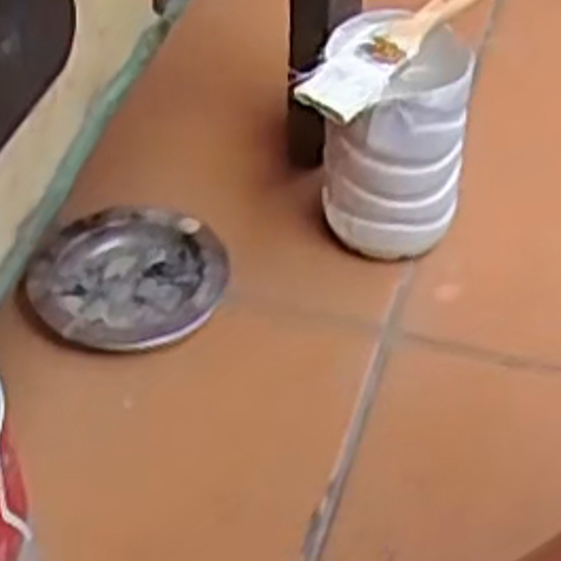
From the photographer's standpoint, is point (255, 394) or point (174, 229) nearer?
point (255, 394)

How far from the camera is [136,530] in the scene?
0.669m

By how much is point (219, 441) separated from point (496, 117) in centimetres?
32.0

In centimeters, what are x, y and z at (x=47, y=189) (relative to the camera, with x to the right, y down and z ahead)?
(-7.4, -2.9, 39.9)

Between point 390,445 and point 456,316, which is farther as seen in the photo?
point 456,316

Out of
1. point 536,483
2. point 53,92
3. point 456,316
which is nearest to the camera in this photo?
point 53,92

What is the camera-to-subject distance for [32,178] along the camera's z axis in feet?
1.275

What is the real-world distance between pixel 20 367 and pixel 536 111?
0.420m

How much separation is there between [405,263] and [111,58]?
14.00 inches

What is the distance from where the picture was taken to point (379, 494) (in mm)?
646

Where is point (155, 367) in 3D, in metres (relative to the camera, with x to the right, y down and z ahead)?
(-0.068, 0.048, 0.691)

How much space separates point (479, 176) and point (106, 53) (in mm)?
418

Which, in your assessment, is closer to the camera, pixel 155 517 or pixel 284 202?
pixel 155 517

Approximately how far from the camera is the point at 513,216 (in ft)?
2.601

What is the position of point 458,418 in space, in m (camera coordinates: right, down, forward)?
(0.099, 0.077, 0.682)

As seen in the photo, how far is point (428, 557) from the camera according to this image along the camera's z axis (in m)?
0.624

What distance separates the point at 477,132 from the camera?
83.5 cm

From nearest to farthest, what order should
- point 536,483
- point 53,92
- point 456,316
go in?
point 53,92, point 536,483, point 456,316

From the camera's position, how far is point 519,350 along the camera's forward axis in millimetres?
724

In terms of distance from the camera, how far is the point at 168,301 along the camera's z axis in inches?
28.84

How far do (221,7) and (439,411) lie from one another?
28.5 cm

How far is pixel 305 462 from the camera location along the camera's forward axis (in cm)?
68.7

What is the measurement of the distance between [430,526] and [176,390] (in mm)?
157
